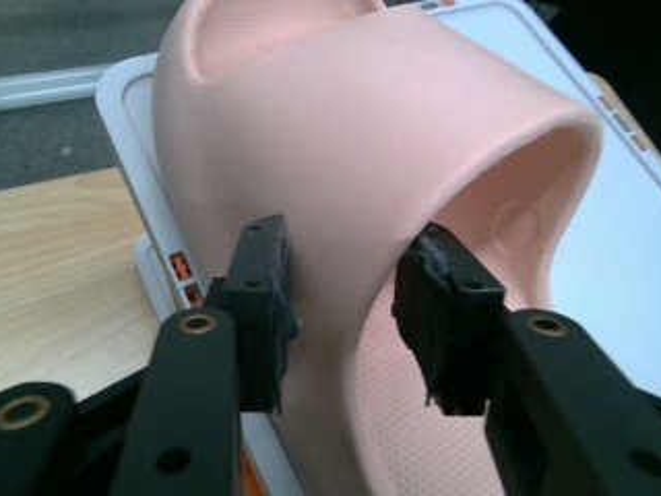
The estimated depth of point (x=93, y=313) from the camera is 28.8 cm.
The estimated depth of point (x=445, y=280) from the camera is 8.3 cm.
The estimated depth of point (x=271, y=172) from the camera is 10.4 cm.
